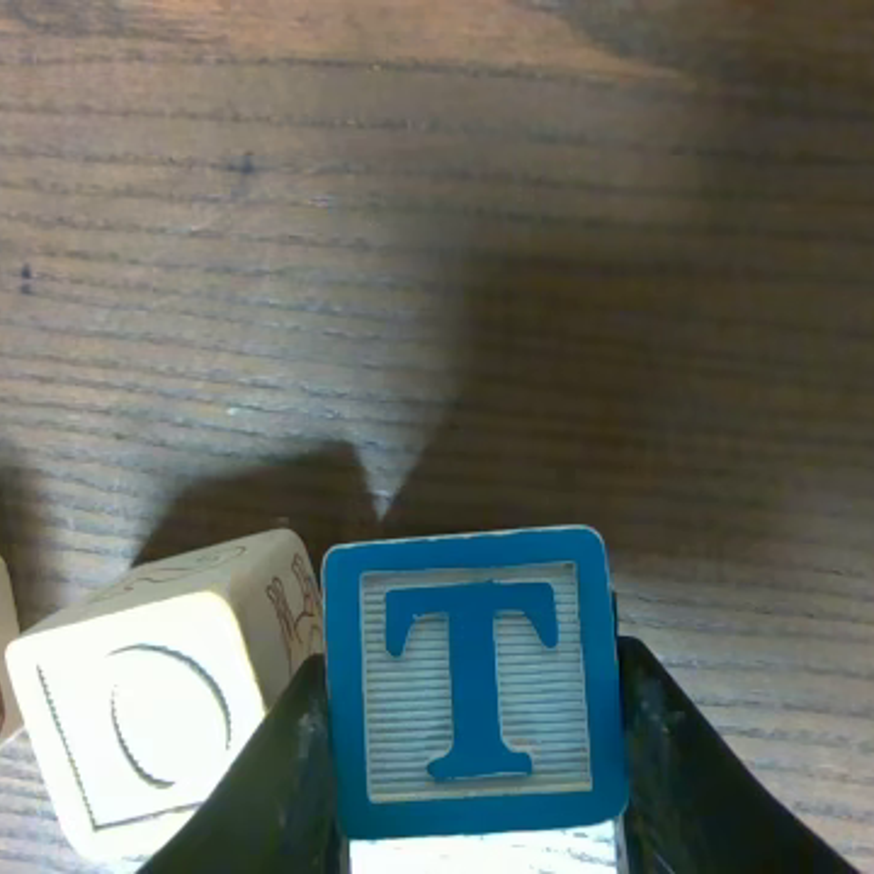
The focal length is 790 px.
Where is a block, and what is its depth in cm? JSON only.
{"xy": [154, 668], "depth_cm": 9.3}
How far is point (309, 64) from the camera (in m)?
0.112
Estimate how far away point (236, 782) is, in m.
0.066
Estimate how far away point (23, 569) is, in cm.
12.6
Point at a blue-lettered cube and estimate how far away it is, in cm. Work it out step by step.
Location: (467, 615)
Edge pixels: (332, 695), (615, 673)
Size in the image = sqrt((615 - 332)**2 + (695 - 673)**2) = 284 px
True size ~ 3.0 cm
Distance from the camera = focal length * true size / size in the image = 790 * 3.0 / 284 = 8.3 cm
